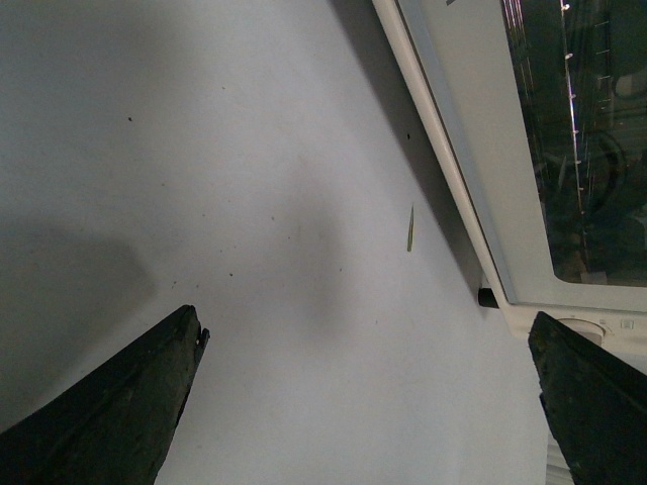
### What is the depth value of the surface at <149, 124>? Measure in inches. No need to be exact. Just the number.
4

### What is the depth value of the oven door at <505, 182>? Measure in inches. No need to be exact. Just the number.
8

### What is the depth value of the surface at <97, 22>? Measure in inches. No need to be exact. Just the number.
4

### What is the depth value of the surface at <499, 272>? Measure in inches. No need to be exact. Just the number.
11

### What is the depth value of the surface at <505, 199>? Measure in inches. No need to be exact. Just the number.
8

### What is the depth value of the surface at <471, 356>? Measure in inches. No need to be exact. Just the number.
14

